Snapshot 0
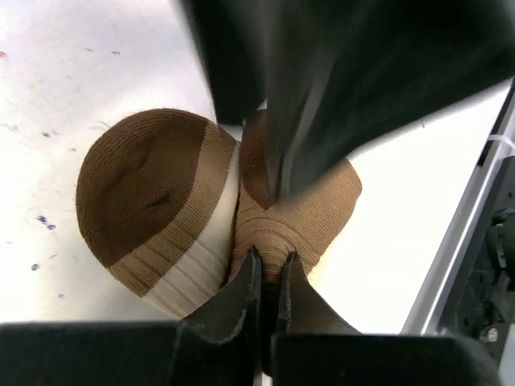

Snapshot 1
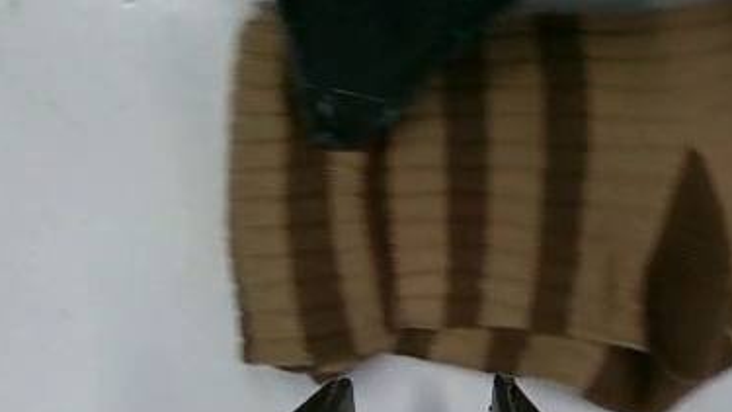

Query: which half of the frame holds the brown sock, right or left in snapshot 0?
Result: left
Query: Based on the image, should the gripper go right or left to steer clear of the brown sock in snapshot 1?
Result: left
